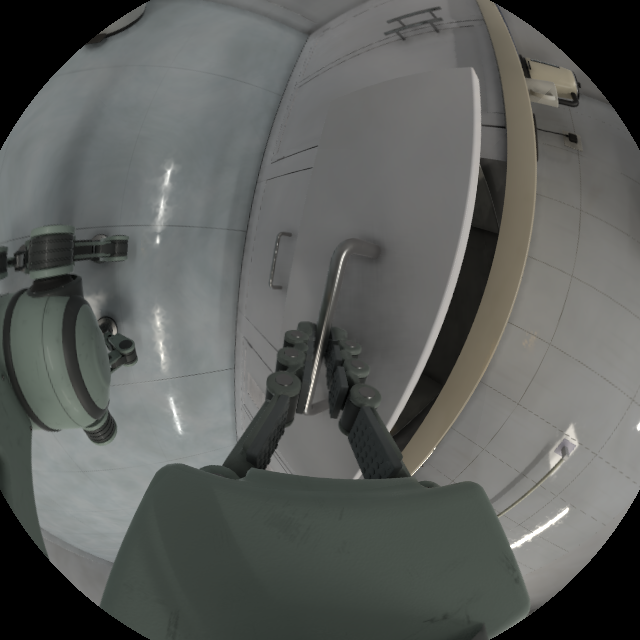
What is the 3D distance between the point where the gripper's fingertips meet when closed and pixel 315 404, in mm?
65

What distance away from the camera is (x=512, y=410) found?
546 mm

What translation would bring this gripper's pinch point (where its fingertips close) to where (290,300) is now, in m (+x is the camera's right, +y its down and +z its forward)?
(-0.033, -0.041, 0.090)

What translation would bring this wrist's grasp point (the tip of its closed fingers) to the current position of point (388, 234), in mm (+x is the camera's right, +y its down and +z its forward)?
(48, -80, -9)

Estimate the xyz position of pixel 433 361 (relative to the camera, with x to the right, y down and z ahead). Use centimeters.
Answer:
(33.6, 12.3, 57.9)

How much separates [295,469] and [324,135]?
1.417ft

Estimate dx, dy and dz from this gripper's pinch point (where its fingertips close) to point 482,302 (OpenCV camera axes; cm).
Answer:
(18.8, -4.0, 5.6)

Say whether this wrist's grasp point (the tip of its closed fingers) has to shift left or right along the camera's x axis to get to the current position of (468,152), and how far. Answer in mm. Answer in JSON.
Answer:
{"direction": "right", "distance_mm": 91}

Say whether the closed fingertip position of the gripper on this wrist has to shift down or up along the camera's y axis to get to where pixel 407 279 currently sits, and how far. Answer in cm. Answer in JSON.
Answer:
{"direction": "up", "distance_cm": 4.6}

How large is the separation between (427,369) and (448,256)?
577 mm

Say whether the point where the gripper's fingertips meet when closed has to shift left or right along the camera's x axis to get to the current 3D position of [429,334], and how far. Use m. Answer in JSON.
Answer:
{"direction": "right", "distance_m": 0.068}

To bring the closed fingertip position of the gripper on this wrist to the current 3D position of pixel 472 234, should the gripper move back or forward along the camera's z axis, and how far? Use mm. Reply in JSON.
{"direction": "forward", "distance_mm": 305}

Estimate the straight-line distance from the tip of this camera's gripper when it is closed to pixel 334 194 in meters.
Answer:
0.136

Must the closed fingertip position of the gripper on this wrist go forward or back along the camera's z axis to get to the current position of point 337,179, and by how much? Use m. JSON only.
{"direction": "forward", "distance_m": 0.021}

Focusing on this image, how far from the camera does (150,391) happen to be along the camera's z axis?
0.704 meters

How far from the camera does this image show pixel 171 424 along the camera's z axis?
0.819 meters

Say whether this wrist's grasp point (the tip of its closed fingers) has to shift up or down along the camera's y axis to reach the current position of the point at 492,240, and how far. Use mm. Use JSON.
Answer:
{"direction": "up", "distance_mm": 225}

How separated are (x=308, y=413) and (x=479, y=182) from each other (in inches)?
14.75

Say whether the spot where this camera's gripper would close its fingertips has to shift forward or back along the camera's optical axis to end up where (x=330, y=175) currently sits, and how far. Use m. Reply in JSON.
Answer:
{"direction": "forward", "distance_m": 0.027}

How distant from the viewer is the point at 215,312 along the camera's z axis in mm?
793
